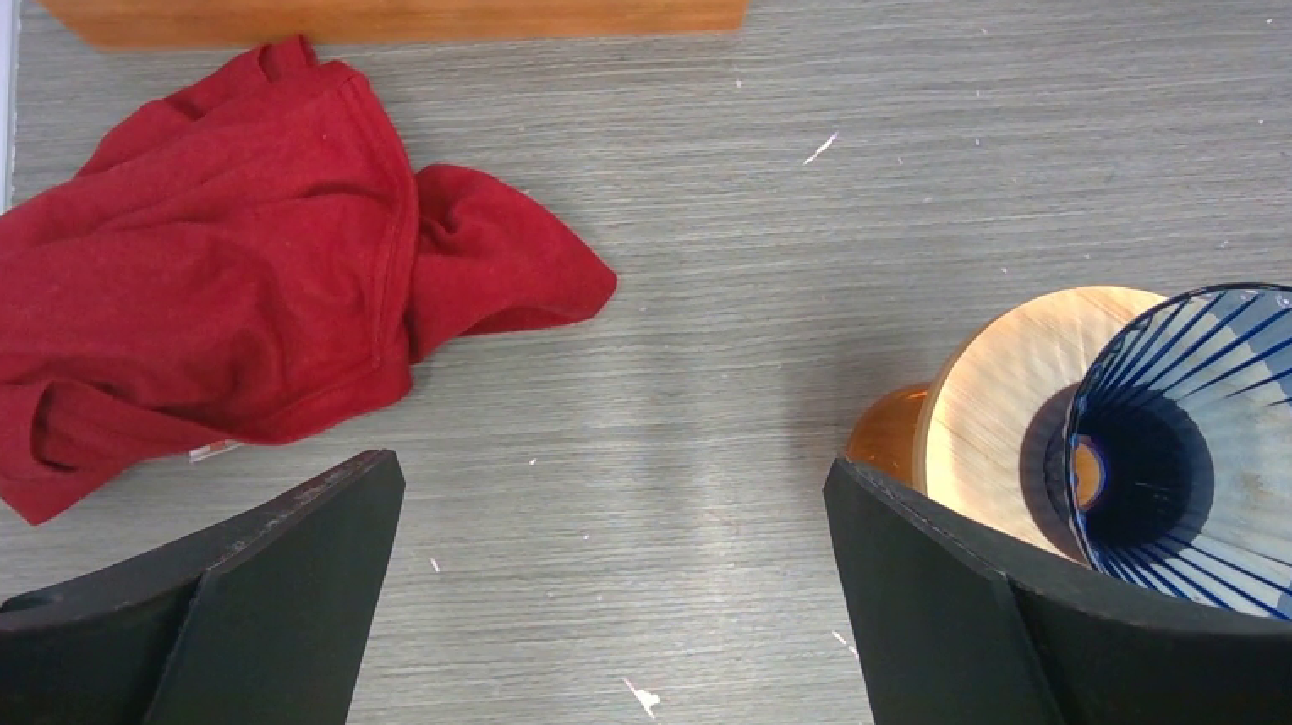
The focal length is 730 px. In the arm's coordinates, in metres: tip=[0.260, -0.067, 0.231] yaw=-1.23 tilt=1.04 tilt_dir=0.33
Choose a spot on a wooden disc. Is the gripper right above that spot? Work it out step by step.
Wooden disc: pixel (996, 403)
Going straight down, the gripper lands at: (609, 495)
Gap right in the image: about 0.120 m
Gap up in the image: about 0.025 m
Image right, in the arm's axes = (cos(yaw), sin(yaw)) = (cos(-1.23), sin(-1.23)) = (0.334, -0.942)
Image up, in the arm's axes = (-sin(yaw), cos(yaw)) = (0.942, 0.334)
Move = gap right * image right + gap up * image up = 0.120 * (0.334, -0.942) + 0.025 * (0.942, 0.334) = (0.064, -0.105) m
Goal = tip + move = (0.260, -0.067) + (0.064, -0.105) = (0.324, -0.172) m
Length of the move = sqrt(0.064^2 + (-0.105)^2) = 0.123 m
Lined up (within 0.02 m)? 0.123 >= 0.02, so no
